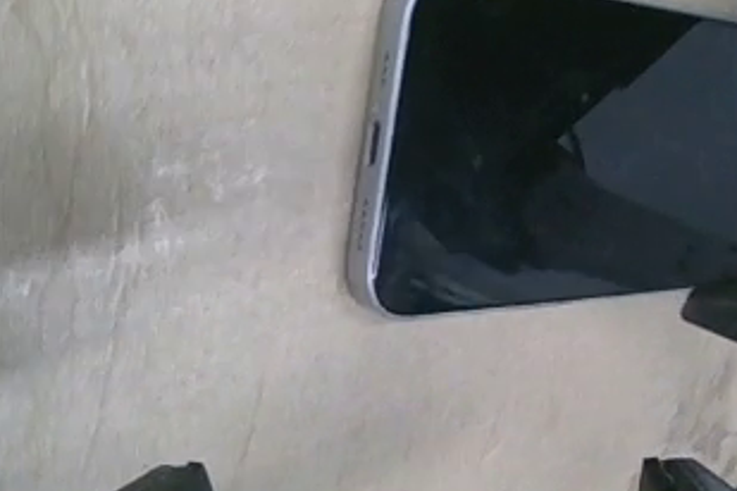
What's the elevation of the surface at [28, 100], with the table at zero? roughly 0.0 cm
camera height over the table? roughly 15.5 cm
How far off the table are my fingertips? roughly 6.0 cm
